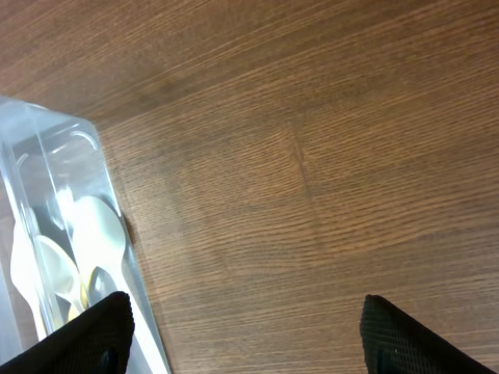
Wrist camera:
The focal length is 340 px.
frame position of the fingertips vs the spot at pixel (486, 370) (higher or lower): Higher.
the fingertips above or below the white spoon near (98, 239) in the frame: Below.
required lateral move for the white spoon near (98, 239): Left.
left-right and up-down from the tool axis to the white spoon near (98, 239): Left by 12.4 cm, down by 8.5 cm.
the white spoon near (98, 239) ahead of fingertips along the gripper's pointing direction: 16.3 cm.
